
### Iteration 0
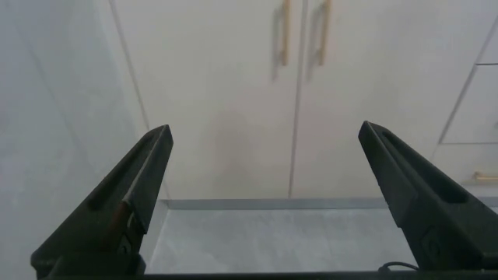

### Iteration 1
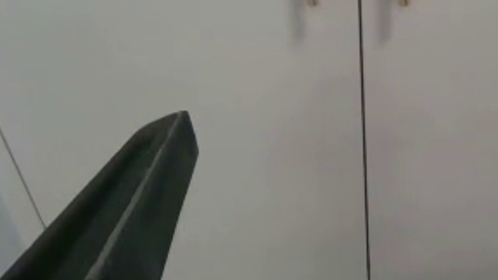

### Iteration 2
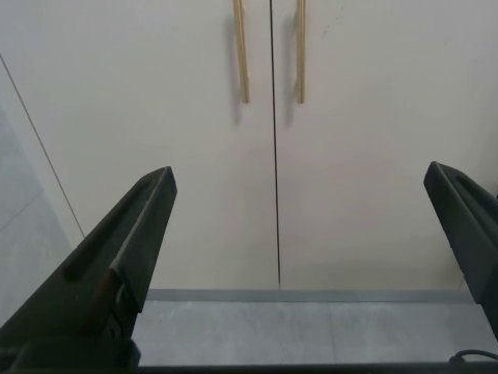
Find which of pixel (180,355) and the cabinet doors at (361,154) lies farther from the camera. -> pixel (180,355)
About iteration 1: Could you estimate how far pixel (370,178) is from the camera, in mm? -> 612 mm
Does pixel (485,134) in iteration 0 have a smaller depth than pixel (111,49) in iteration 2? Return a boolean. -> false
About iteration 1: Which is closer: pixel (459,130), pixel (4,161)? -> pixel (459,130)
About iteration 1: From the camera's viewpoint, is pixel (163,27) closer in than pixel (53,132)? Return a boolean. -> true
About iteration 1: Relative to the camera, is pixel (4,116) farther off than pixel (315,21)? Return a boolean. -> true
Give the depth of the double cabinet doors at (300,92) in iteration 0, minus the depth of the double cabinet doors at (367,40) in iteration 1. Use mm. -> 94 mm
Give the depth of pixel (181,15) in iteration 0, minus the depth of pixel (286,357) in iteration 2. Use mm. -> -210 mm
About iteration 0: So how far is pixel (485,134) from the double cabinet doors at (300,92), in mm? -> 533 mm
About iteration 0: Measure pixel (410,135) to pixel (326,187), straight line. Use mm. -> 277 mm
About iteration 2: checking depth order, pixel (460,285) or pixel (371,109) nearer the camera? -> pixel (371,109)
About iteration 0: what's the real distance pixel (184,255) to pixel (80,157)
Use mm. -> 448 mm
